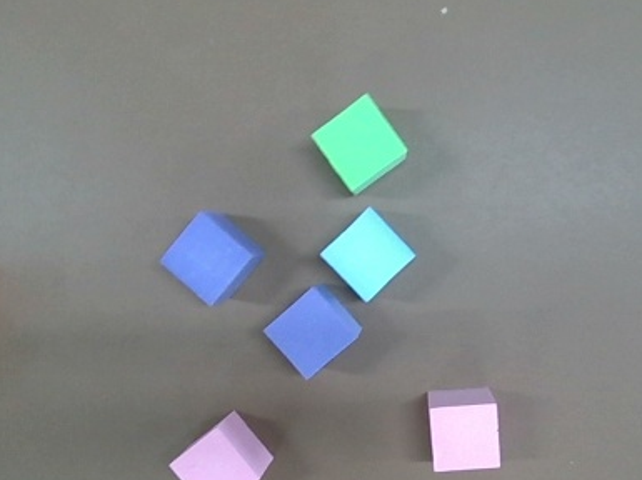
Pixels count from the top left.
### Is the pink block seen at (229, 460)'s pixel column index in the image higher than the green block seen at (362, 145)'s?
no

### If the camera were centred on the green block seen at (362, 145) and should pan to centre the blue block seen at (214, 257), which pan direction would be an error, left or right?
right

